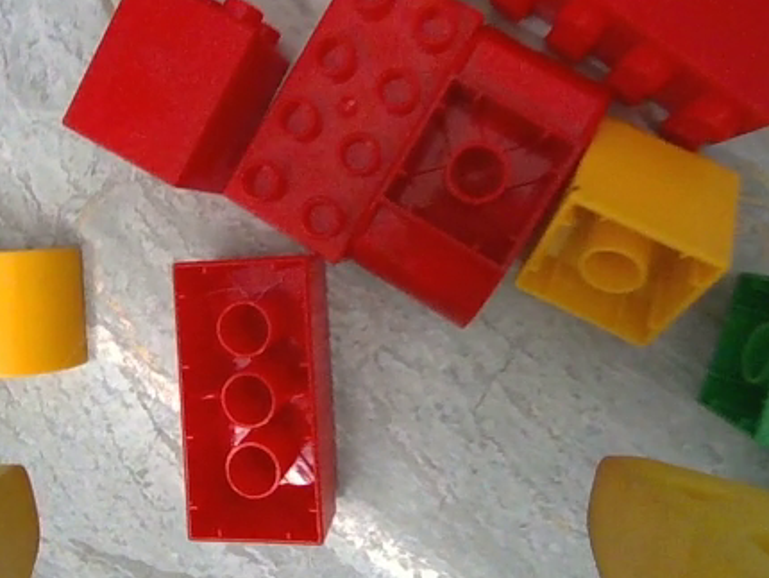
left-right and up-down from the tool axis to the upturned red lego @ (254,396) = 1.3 cm to the left, 3.1 cm down
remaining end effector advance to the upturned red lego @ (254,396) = 6.1 cm
